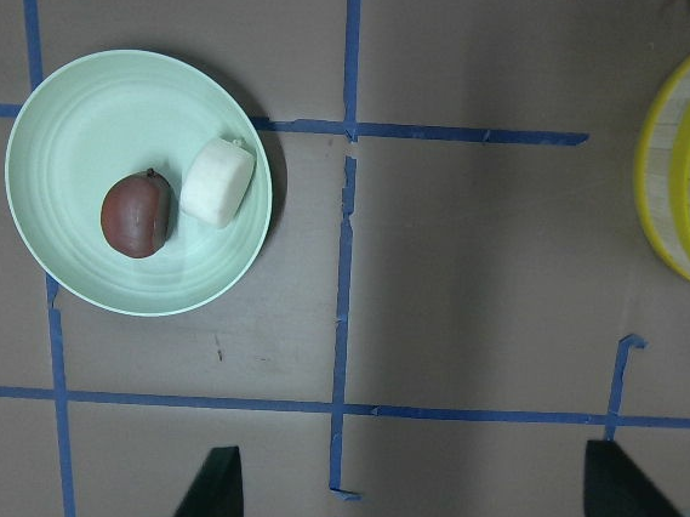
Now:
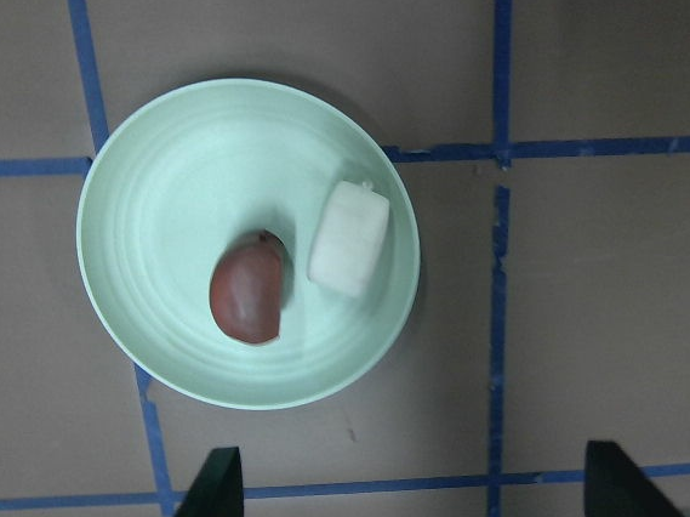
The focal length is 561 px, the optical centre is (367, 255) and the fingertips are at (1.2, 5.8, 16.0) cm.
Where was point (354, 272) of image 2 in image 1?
[212, 203]
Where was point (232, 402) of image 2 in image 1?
[117, 310]
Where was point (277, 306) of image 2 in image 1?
[154, 229]
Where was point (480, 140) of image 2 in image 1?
[333, 118]
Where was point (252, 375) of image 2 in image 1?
[137, 291]
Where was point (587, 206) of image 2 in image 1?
[418, 180]
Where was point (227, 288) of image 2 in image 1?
[115, 209]
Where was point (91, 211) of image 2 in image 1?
[19, 144]
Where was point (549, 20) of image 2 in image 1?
[388, 29]
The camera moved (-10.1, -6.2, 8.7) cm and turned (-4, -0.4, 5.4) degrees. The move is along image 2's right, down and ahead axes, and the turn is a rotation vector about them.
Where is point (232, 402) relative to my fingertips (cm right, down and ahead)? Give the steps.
Match in image 1: (117, 310)
Lens distortion: small
Corrected for the turn = (117, 310) rotated by (4, 0.4, -5.4) degrees = (127, 293)
Parallax in y = 293 - 402 = -109 px
Pixels from centre = 293 - 255 = 38 px
Depth = (focal length · move down - pixels from centre · move ahead) / parallax = (561 · (-6.2) - 38 · 8.7) / (-109) = (-3478.2 - 330.6) / (-109) = -3808.8 / (-109) = 34.9 cm
Right of the camera = (x - centre x) · depth / focal length = (232 - 367) · 34.9 / 561 = -8.4 cm
Down from the camera = (y - centre y) · depth / focal length = (402 - 255) · 34.9 / 561 = 9.1 cm
Offset = (right, down, depth) - fingertips = (-8.4, 9.1, 34.9) - (1.2, 5.8, 16.0) = (-9.6, 3.3, 18.9) cm
Would the fingertips close on that exact spot? no
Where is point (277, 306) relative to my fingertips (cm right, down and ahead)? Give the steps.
Match in image 1: (154, 229)
Lens distortion: small
Corrected for the turn = (154, 229) rotated by (4, 0.4, -5.4) degrees = (154, 210)
Parallax in x = 154 - 277 = -123 px
Pixels from centre = 154 - 367 = -213 px
Depth = (focal length · move right - pixels from centre · move ahead) / parallax = (561 · (-10.1) - (-213) · 8.7) / (-123) = (-5666.1 - (-1853.1)) / (-123) = -3813 / (-123) = 31.0 cm
Right of the camera = (x - centre x) · depth / focal length = (277 - 367) · 31.0 / 561 = -5.0 cm
Down from the camera = (y - centre y) · depth / focal length = (306 - 255) · 31.0 / 561 = 2.8 cm
Offset = (right, down, depth) - fingertips = (-5.0, 2.8, 31.0) - (1.2, 5.8, 16.0) = (-6.2, -3.0, 15.0) cm
Would the fingertips close on that exact spot? no
